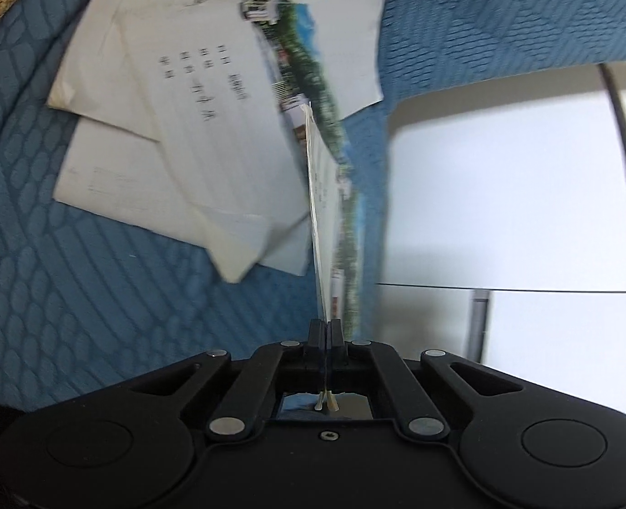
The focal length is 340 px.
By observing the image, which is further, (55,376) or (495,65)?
(495,65)

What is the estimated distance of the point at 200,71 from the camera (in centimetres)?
18.6

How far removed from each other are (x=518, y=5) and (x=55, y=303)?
0.459 meters

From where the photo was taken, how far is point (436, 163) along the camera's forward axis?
489mm

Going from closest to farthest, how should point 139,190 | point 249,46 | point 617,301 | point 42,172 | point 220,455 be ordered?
point 220,455, point 42,172, point 139,190, point 249,46, point 617,301

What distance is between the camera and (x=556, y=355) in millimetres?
341

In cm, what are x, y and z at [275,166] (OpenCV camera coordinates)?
(-2.8, -6.4, 24.4)

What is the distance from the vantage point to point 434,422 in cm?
6.1

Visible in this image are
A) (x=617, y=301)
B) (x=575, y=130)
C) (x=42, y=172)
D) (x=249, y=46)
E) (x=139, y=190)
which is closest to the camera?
(x=42, y=172)

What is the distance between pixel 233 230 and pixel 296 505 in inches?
7.37

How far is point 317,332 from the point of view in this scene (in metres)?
0.121

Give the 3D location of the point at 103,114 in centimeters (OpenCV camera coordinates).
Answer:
(-10.7, -7.0, 13.9)

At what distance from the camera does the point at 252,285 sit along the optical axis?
9.18 inches

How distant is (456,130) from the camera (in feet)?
1.556

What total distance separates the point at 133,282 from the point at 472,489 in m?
0.173

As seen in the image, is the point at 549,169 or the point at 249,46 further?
the point at 549,169

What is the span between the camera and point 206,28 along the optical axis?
7.23 inches

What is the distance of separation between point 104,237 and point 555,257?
0.473m

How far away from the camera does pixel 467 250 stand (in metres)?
0.441

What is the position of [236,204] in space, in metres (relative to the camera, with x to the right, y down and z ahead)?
(-0.049, -0.032, 0.216)

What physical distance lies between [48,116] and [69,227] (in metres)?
0.056

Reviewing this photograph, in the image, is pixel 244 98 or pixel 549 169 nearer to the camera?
pixel 244 98

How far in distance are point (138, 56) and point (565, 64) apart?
453 millimetres
